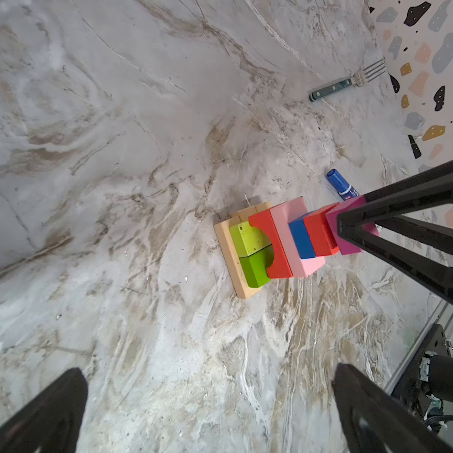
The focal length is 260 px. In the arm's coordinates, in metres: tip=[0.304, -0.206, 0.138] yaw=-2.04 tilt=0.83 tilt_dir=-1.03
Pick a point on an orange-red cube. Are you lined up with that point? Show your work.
Orange-red cube: at (320, 231)
Going straight down, the gripper lands at: (126, 338)
Error right in the image ≈ 0.110 m
Error up in the image ≈ 0.073 m
Image right, in the arm's axes = (cos(yaw), sin(yaw)) = (cos(-2.04), sin(-2.04)) = (-0.452, -0.892)
Image up, in the arm's axes = (-sin(yaw), cos(yaw)) = (0.892, -0.452)
Move = error right × image right + error up × image up = 0.110 × (-0.452, -0.892) + 0.073 × (0.892, -0.452) = (0.015, -0.131) m
Goal = tip + move = (0.304, -0.206) + (0.015, -0.131) = (0.319, -0.337) m
Length of the move = √(0.015² + (-0.131)²) = 0.132 m
Lined up (within 0.02 m)? 0.132 ≥ 0.02, so no
